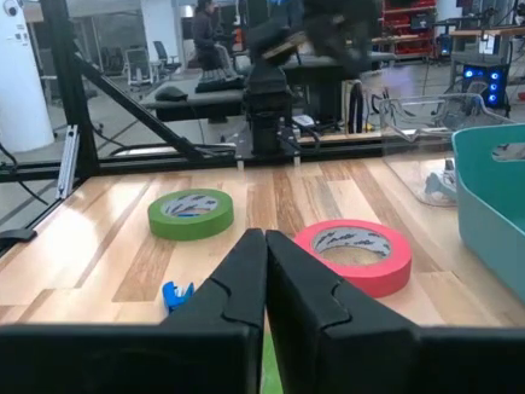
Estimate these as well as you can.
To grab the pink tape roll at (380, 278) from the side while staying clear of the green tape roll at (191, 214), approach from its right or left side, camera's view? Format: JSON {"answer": "right"}
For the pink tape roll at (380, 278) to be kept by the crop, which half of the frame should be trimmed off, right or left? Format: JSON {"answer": "left"}
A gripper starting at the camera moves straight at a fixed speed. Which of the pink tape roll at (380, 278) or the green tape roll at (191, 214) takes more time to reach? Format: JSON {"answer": "the green tape roll"}
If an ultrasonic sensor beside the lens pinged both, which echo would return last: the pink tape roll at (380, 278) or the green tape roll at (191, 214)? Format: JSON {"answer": "the green tape roll"}
